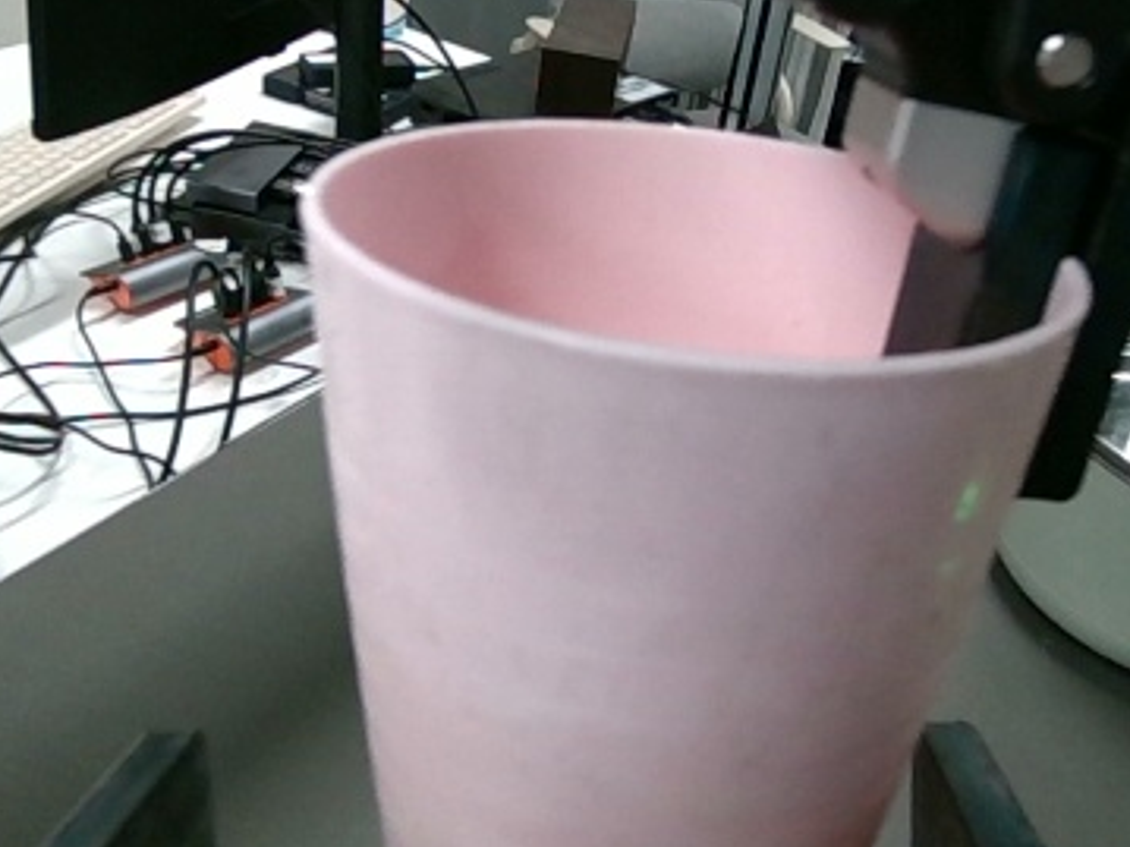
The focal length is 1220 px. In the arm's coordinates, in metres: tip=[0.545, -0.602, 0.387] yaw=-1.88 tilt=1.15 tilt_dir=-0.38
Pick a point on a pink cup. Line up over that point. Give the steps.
Pink cup: pixel (672, 533)
Spot straight below the gripper: below the image
Gap right in the image ~ 0.003 m
Gap up in the image ~ -0.026 m, after correcting for the viewing angle (in raw pixels, the point is above the landing spot)
Image right, in the arm's axes = (cos(yaw), sin(yaw)) = (cos(-1.88), sin(-1.88)) = (-0.304, -0.953)
Image up, in the arm's axes = (-sin(yaw), cos(yaw)) = (0.953, -0.304)
Move = gap right * image right + gap up * image up = 0.003 * (-0.304, -0.953) + (-0.026) * (0.953, -0.304) = (-0.026, 0.005) m
Goal = tip + move = (0.545, -0.602) + (-0.026, 0.005) = (0.519, -0.597) m
Length of the move = sqrt((-0.026)**2 + 0.005**2) = 0.026 m
Lined up already (within 0.02 m)? 0.026 >= 0.02, so no
